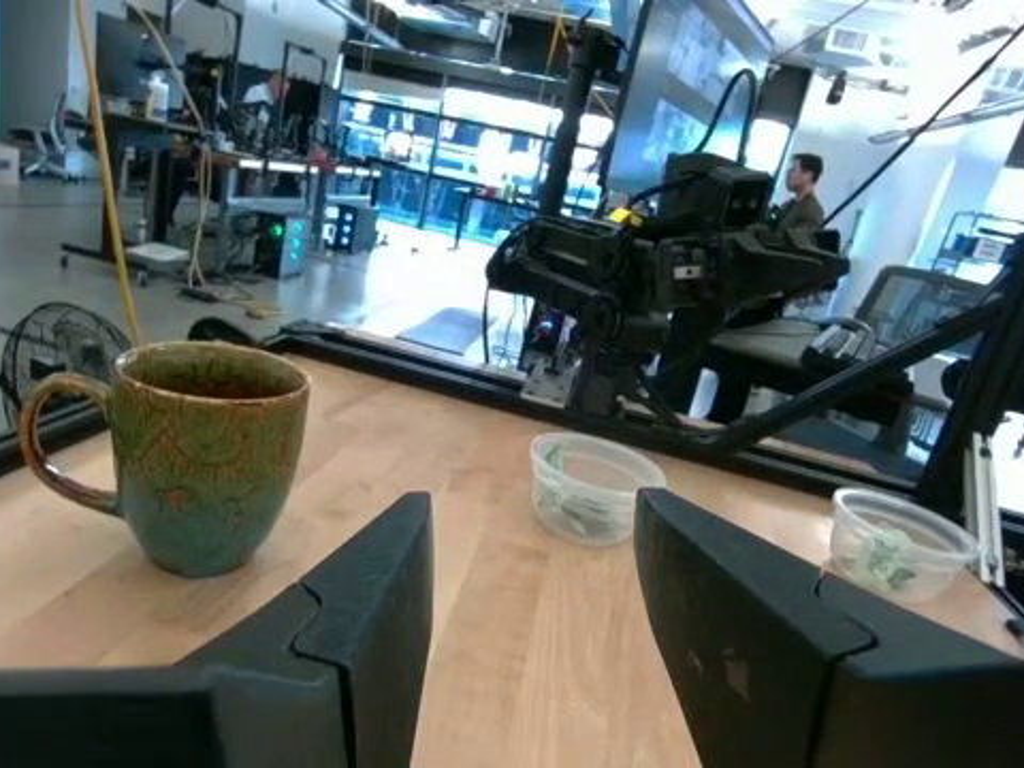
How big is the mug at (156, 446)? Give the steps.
Physical size ≈ 14.6 cm
Edge pixels: (23, 413), (290, 480)
Size in pixels = sqrt((290 - 23)^2 + (480 - 413)^2) = 275 px
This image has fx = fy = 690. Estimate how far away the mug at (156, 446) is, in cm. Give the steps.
Depth = focal length * physical size / size in pixels = 690 * 14.6 / 275 = 36.6 cm
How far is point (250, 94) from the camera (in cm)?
491.9
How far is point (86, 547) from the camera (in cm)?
39.7
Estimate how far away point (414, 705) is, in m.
0.089
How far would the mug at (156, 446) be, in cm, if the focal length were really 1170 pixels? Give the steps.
Depth = focal length * physical size / size in pixels = 1170 * 14.6 / 275 = 62.1 cm
